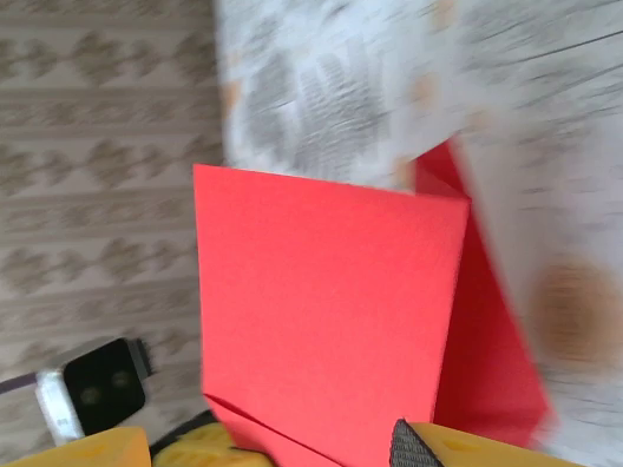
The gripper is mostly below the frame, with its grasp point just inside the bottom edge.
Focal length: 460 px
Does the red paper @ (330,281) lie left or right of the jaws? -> right
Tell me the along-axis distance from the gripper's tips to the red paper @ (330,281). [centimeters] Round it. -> 6
